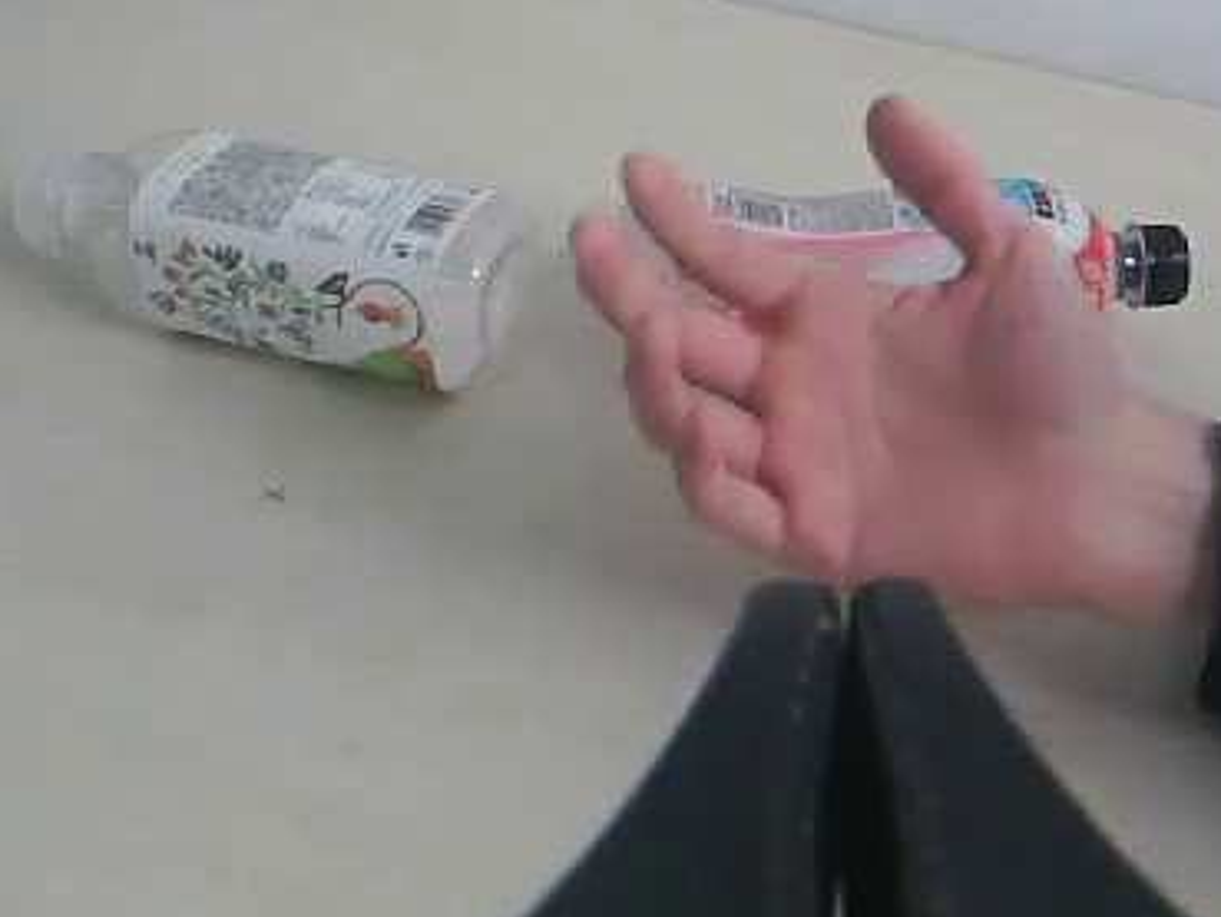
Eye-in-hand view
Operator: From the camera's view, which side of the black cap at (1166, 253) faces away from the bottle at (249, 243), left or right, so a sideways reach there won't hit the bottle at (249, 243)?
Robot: right
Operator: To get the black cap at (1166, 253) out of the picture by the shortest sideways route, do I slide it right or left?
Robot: right
